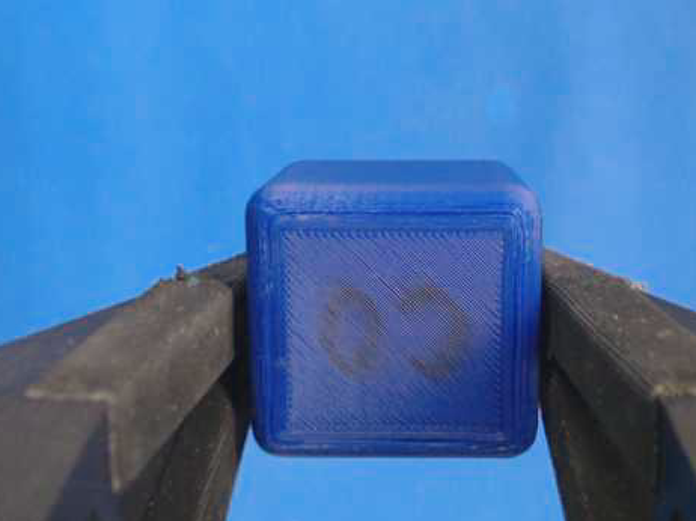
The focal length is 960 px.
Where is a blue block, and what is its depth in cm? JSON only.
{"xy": [395, 270], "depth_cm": 13.1}
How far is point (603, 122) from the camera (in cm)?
36.0
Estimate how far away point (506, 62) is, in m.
0.357
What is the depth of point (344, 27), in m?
0.354
